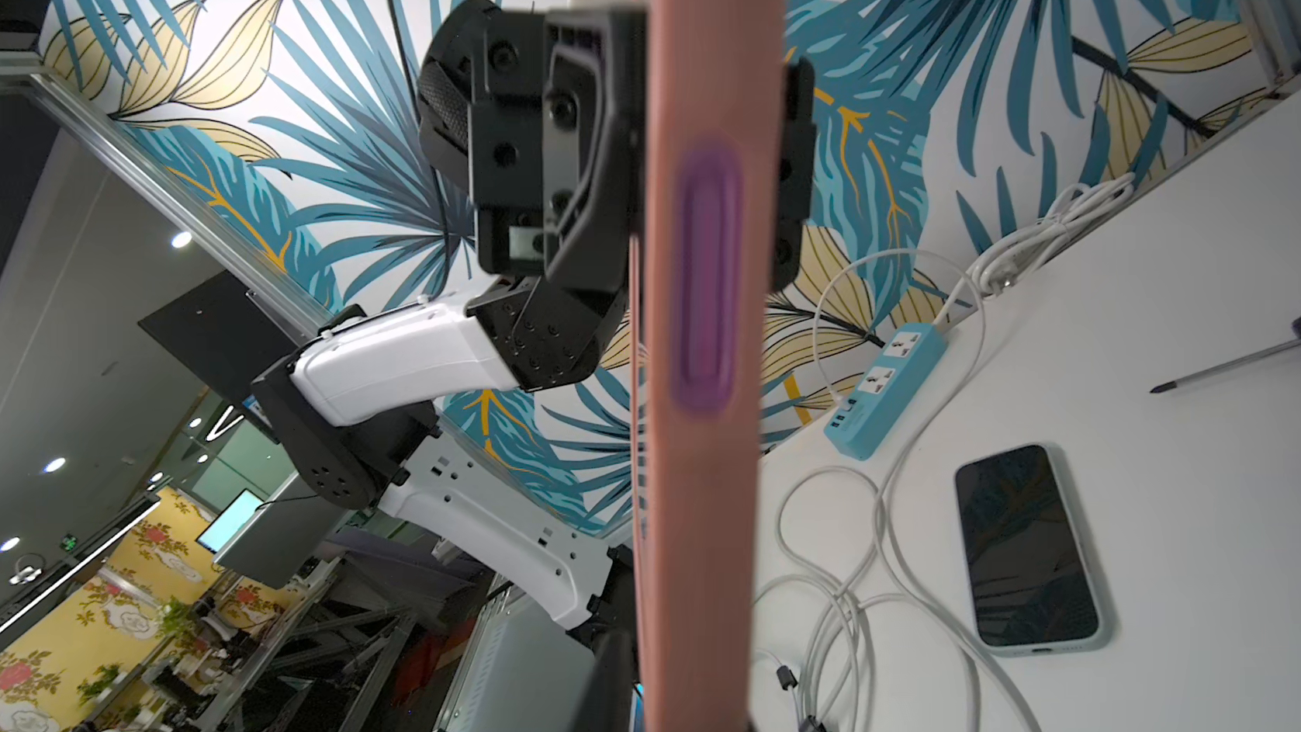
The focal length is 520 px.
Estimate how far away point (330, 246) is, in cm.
69.5
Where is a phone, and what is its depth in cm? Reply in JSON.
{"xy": [1038, 612], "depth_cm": 33.9}
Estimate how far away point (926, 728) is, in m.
0.35
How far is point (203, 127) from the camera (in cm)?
63.9
